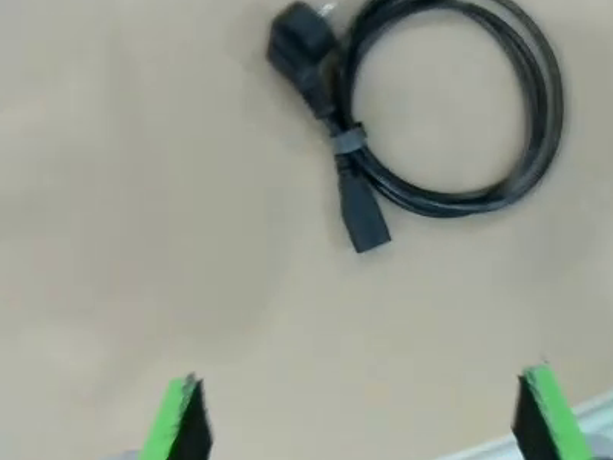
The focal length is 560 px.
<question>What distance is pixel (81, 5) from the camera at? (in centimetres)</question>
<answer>31.4</answer>
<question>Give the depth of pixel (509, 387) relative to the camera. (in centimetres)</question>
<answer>36.4</answer>
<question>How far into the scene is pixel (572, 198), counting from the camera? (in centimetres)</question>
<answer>36.0</answer>
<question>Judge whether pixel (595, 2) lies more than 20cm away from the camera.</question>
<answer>Yes</answer>
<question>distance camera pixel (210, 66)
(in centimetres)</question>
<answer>32.6</answer>
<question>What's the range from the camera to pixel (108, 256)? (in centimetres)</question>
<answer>32.5</answer>
